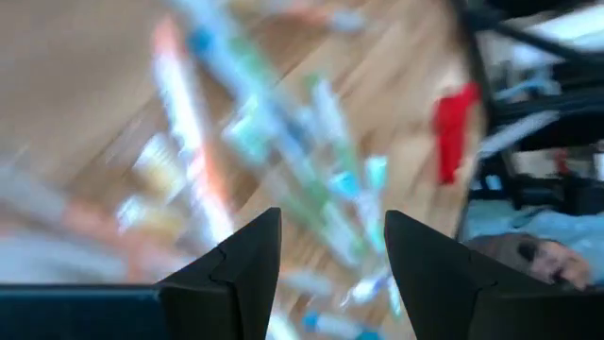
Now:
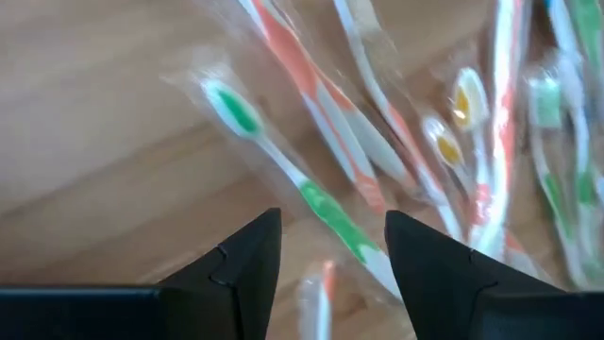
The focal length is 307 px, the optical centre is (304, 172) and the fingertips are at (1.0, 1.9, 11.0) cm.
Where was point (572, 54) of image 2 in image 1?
[256, 87]
